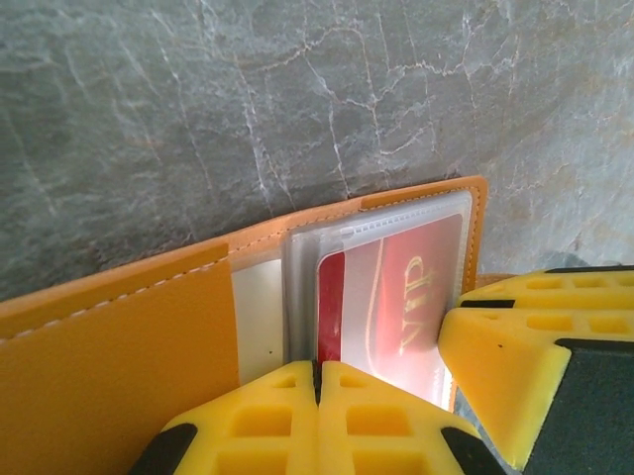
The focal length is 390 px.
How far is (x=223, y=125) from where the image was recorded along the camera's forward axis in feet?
0.239

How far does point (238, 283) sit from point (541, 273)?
4.26 inches

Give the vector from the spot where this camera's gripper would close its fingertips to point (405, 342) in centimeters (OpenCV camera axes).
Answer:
(2.7, -0.3, 2.3)

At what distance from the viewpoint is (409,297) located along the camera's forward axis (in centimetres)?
11.3

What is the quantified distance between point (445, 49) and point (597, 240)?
0.234 m

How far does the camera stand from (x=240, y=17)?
0.070 m

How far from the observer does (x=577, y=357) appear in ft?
0.278

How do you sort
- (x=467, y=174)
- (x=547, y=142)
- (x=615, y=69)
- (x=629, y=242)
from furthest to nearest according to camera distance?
(x=629, y=242), (x=615, y=69), (x=547, y=142), (x=467, y=174)

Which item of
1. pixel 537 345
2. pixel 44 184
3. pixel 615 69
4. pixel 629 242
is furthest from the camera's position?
pixel 629 242

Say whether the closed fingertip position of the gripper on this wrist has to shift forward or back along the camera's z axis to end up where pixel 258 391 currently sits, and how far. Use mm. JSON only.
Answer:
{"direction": "back", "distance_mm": 18}

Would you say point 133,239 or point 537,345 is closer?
point 133,239

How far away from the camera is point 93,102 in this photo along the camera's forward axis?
0.059m

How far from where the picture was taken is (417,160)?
0.373 feet

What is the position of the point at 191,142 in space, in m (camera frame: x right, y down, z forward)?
(-0.022, -0.017, 0.070)

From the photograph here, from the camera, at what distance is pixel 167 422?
0.071 m

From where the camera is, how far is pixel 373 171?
10.3 centimetres

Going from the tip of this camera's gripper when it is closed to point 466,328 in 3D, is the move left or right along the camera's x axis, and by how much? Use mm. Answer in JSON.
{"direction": "right", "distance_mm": 43}

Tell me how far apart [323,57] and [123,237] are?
0.055 metres

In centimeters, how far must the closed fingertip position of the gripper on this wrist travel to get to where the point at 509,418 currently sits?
5.0

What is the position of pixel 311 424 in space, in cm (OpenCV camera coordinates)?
(0.0, 3.1, 6.5)

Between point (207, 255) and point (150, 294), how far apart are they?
0.50 inches

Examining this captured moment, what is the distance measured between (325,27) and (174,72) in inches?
1.38

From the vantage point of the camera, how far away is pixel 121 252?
67mm

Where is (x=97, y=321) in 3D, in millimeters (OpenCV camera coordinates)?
(-34, 13, 61)

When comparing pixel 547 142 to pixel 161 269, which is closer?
pixel 161 269

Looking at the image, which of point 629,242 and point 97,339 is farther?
point 629,242

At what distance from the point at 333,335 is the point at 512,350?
0.045 meters
